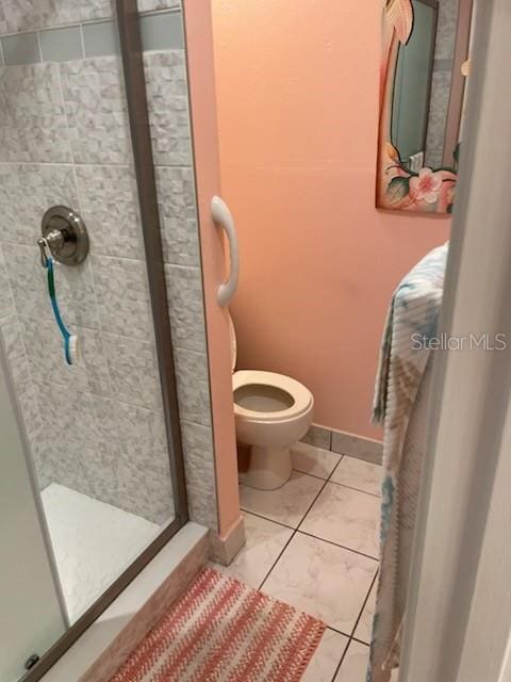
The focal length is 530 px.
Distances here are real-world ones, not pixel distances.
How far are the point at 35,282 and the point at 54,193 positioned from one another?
0.34 m

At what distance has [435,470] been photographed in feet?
1.32

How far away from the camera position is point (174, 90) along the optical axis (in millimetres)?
1228

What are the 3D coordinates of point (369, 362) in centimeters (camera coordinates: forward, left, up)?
(207, -45, -8)

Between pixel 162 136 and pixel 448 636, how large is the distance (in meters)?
1.19

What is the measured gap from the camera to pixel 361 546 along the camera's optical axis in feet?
6.02

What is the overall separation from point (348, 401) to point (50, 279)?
124cm

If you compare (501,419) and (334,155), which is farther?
(334,155)

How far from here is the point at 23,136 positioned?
1.48 meters

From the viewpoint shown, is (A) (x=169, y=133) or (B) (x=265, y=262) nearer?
(A) (x=169, y=133)

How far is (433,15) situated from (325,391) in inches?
53.7

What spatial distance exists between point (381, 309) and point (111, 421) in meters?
1.04

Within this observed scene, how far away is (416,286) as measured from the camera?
2.08 ft

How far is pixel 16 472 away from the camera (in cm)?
121

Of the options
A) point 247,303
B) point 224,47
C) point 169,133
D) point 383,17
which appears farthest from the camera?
point 247,303

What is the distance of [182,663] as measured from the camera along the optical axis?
1.47 m

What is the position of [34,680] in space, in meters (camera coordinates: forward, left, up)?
(1.30, 0.54, -0.82)

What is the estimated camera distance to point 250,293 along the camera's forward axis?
222cm

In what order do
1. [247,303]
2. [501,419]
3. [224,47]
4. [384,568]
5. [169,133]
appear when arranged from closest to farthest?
[501,419] → [384,568] → [169,133] → [224,47] → [247,303]

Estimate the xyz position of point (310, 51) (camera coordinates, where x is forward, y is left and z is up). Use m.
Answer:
(1.75, -0.18, 0.95)

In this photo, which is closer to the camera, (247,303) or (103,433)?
(103,433)

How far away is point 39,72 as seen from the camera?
1.37 m

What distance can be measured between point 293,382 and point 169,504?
2.24 feet
